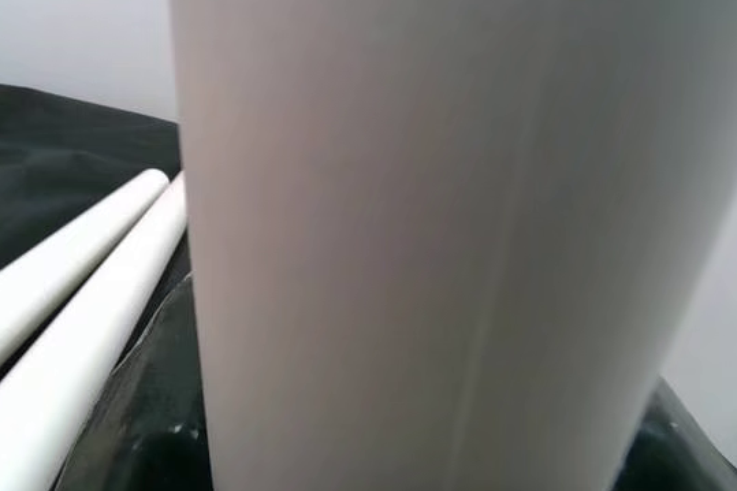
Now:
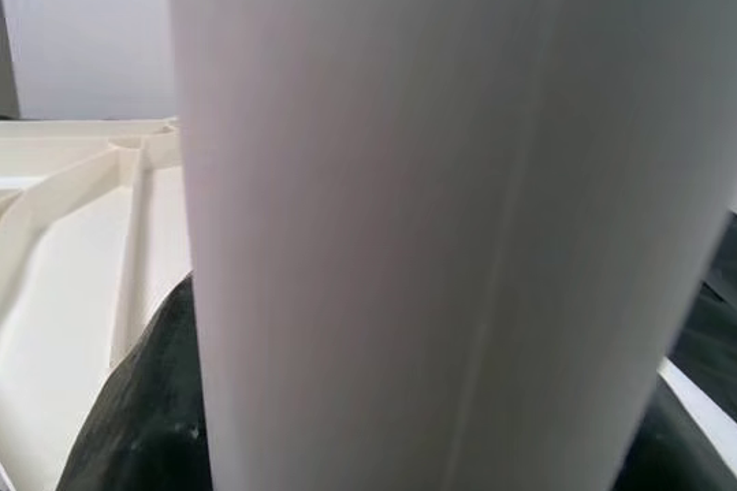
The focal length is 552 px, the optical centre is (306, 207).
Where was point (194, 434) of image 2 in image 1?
on the gripper
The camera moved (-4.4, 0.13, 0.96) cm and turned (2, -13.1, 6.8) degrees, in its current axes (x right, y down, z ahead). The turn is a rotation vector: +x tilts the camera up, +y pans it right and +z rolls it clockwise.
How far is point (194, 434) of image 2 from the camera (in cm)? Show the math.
Same point in image 1: it moves with the camera, so can't triangulate
Estimated depth ≈ 5.8 cm
